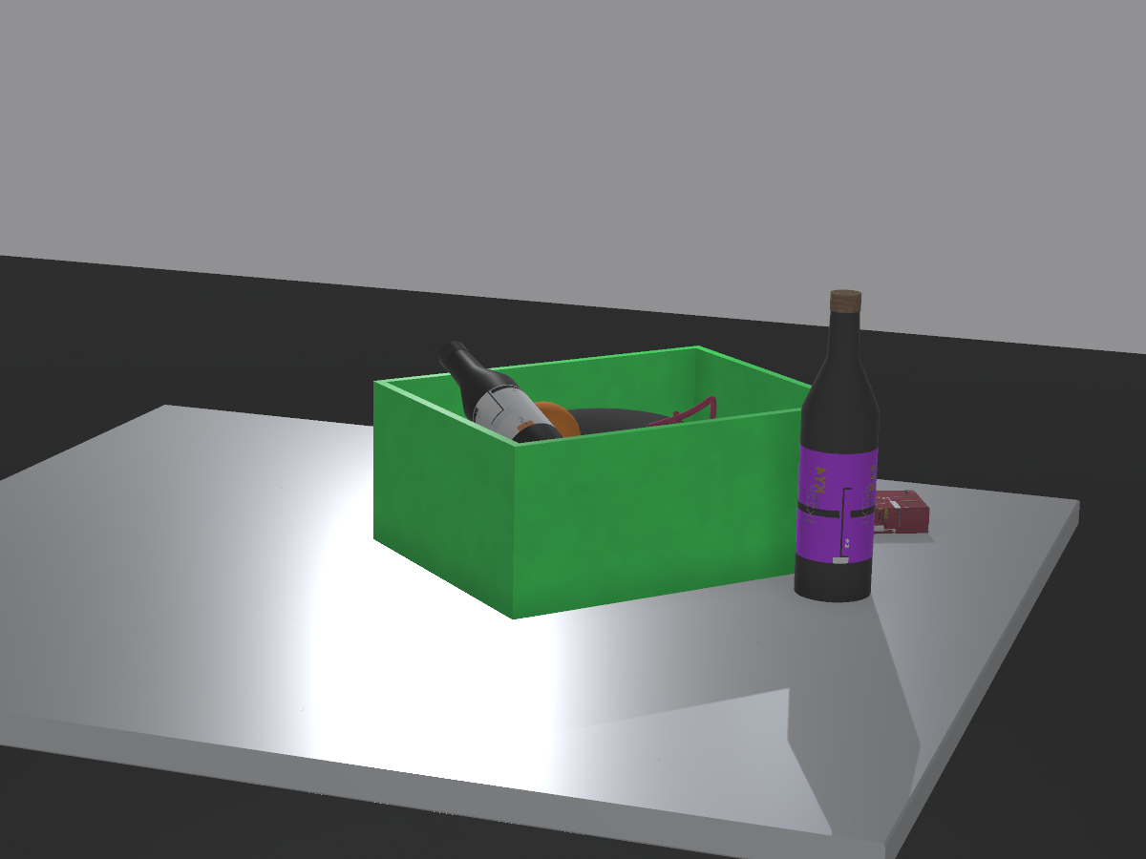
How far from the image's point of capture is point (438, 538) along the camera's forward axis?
2560 millimetres

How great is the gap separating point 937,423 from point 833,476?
12.423ft

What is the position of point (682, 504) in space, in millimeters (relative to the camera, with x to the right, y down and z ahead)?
(107, 73, 2514)

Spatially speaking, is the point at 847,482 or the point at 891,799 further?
the point at 847,482

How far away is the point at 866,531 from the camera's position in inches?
98.79

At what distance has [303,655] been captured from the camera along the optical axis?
2333 millimetres

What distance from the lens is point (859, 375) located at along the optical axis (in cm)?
248.1

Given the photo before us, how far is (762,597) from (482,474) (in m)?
0.30

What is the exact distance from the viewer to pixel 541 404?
8.470ft

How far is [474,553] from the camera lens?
249.7cm

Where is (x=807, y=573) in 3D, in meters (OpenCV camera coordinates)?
(0.230, 0.141, 2.520)

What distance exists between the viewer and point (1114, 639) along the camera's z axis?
4.66m

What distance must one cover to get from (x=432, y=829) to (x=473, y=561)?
1.34 metres

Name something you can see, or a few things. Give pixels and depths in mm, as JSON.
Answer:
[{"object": "bottle", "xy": [838, 468], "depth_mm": 2481}]

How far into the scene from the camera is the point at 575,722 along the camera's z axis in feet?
7.16

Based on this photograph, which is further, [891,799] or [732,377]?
[732,377]

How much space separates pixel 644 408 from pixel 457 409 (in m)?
0.23

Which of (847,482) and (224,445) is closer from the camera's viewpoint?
(847,482)
